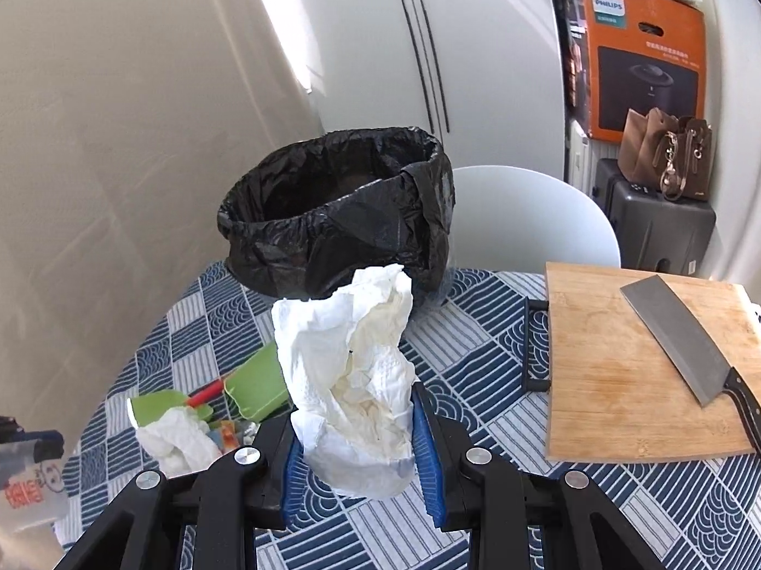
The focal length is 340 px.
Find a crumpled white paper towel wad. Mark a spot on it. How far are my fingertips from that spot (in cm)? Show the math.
Where the fingertips would meet: pixel (359, 401), depth ≈ 12.9 cm
Crumpled white paper towel wad: pixel (353, 378), depth ≈ 9.9 cm
Forward = object depth - fingertip depth = 9.9 - 12.9 = -3.0 cm
Right of the fingertips ≈ -0.2 cm
Down from the fingertips ≈ -1.6 cm
Straight-line distance = sqrt(forward^2 + right^2 + down^2) = sqrt((-3.0)^2 + (-0.2)^2 + (-1.6)^2) = 3.4 cm
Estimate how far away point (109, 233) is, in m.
0.576
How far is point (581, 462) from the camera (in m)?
0.223
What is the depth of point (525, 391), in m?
0.291
